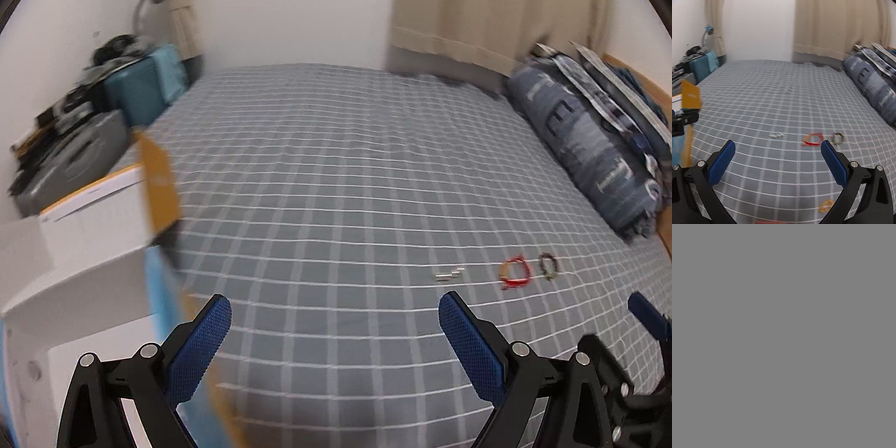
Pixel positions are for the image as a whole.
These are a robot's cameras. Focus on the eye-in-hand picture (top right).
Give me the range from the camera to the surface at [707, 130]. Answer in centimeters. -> I'd estimate 34.5 centimeters.
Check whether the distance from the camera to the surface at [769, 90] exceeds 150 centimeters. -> Nope.
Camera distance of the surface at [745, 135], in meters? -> That's 0.357 meters.
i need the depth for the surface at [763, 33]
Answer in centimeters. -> Looks like 89.8 centimeters.
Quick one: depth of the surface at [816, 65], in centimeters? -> Somewhere near 101.4 centimeters.
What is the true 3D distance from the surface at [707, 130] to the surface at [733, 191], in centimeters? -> It's about 27.0 centimeters.
